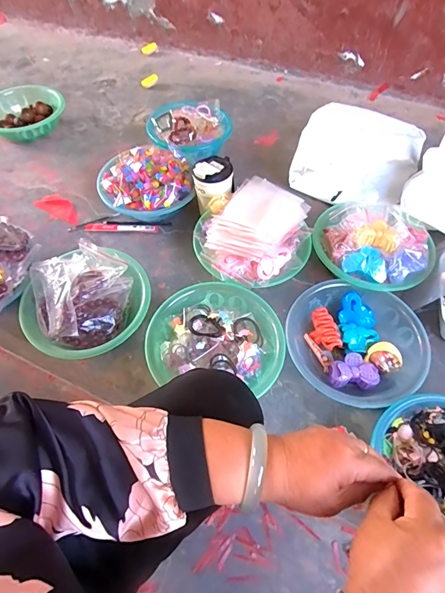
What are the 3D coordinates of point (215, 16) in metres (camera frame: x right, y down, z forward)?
(-0.025, -0.945, 1.226)

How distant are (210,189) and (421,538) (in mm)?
678

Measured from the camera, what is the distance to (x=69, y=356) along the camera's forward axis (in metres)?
0.62

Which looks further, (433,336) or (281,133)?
(281,133)

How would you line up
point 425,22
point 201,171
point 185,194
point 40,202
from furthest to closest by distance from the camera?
point 425,22, point 40,202, point 185,194, point 201,171

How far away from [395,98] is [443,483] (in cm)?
118.2

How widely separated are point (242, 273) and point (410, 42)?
951 mm

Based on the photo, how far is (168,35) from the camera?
4.389 ft

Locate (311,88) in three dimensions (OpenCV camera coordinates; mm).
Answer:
(298, -701, 1227)

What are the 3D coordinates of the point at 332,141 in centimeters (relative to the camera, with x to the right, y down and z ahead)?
(28.4, -40.0, 94.4)

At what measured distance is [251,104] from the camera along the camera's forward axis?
1.16m

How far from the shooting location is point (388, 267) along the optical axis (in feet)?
2.28

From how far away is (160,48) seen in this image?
1381 mm

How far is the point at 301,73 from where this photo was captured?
1261 millimetres

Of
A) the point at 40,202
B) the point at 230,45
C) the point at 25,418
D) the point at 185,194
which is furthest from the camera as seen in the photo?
the point at 230,45

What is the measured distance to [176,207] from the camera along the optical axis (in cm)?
80.5

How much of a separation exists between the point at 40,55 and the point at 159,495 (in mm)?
1723

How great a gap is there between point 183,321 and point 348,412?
33.6 cm

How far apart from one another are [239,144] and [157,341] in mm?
680

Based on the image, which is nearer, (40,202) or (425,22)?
(40,202)

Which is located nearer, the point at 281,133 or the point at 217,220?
the point at 217,220

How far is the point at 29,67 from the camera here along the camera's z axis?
1343 millimetres

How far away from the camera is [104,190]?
826 millimetres
